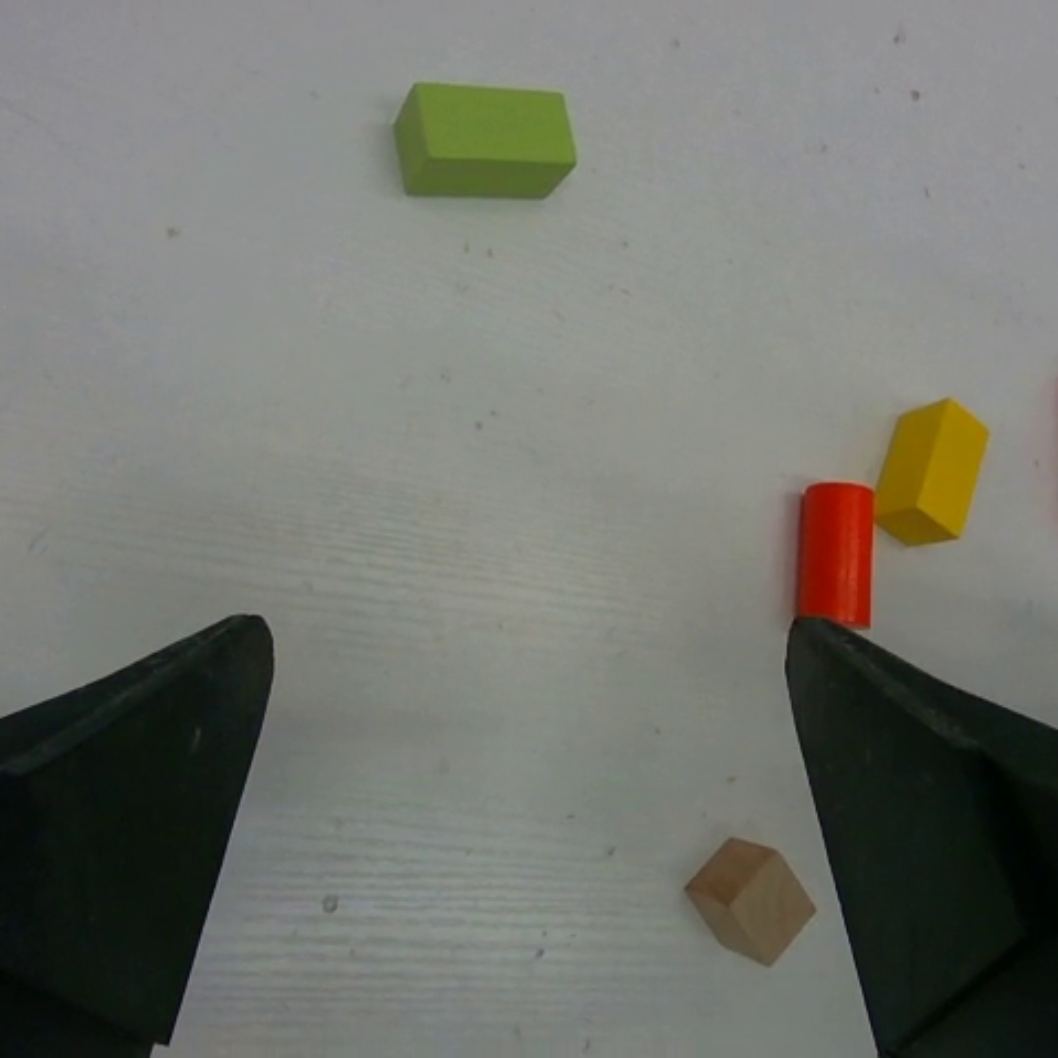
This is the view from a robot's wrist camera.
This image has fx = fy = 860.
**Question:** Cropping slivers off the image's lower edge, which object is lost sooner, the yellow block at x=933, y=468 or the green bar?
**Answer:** The yellow block

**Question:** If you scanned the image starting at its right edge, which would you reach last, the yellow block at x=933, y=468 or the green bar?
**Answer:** The green bar

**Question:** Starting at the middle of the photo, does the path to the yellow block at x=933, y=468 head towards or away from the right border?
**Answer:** Towards

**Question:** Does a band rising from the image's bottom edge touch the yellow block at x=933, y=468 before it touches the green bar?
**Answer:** Yes

